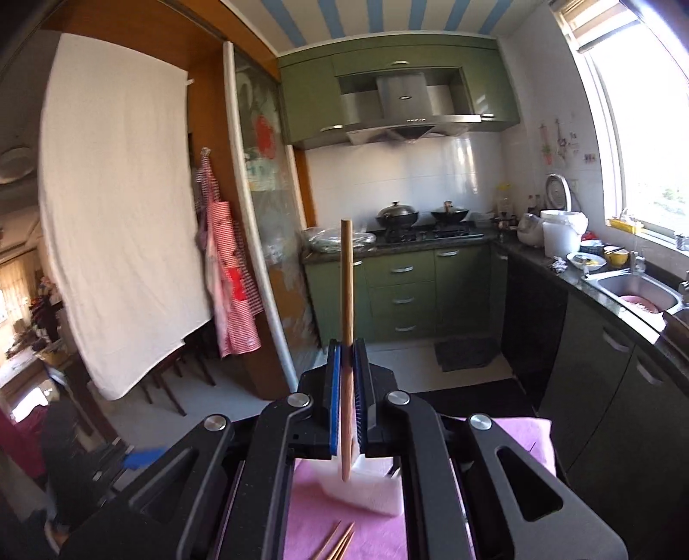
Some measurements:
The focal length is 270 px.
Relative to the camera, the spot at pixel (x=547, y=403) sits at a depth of 86.8 cm.
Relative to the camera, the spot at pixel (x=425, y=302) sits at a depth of 179.3 cm.
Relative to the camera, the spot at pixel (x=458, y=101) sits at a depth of 158.5 cm.
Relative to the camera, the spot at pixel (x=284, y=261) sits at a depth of 157.9 cm.
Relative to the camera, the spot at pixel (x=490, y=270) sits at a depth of 163.2 cm.
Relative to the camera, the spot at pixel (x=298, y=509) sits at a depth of 32.0 cm.
